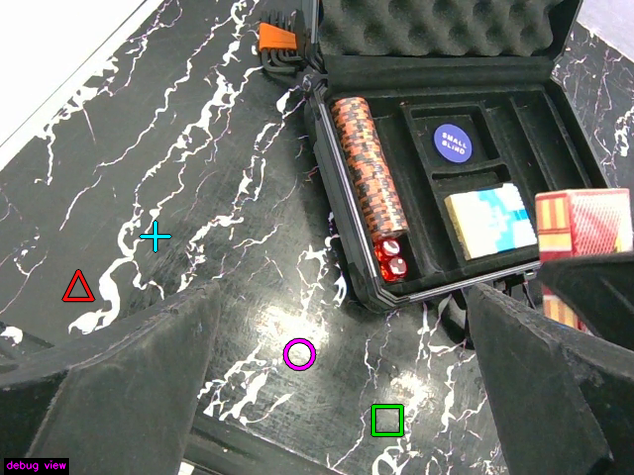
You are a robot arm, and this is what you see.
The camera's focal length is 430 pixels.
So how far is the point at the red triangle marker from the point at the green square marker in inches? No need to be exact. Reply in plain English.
Between the point at the red triangle marker and the point at the green square marker, the distance is 10 inches.

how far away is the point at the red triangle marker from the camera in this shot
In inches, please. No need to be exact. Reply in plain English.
The distance between the camera and the point at the red triangle marker comes out to 13 inches.

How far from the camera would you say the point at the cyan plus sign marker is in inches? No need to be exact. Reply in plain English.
The range from the camera to the point at the cyan plus sign marker is 14 inches.

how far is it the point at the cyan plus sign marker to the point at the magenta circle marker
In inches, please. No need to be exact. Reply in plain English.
Between the point at the cyan plus sign marker and the point at the magenta circle marker, the distance is 6 inches.

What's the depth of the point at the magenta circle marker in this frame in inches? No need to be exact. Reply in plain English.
Along the camera's viewing axis, the point at the magenta circle marker is 14 inches out.

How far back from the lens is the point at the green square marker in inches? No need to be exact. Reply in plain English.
Seen from the camera, the point at the green square marker lies at a depth of 14 inches.

